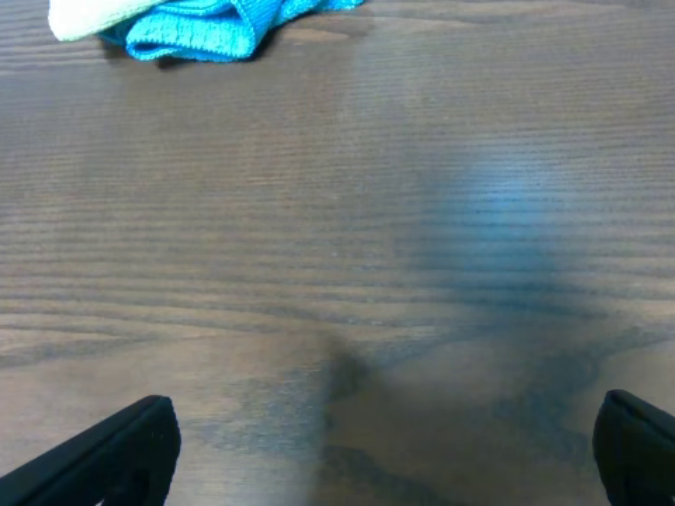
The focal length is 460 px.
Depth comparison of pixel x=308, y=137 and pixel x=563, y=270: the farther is pixel x=308, y=137.
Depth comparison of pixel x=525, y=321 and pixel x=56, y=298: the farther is pixel x=56, y=298.
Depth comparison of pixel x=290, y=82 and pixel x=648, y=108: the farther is pixel x=290, y=82.
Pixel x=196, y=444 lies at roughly 17.8 centimetres from the camera.
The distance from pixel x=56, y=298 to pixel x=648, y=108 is 29.5 centimetres.
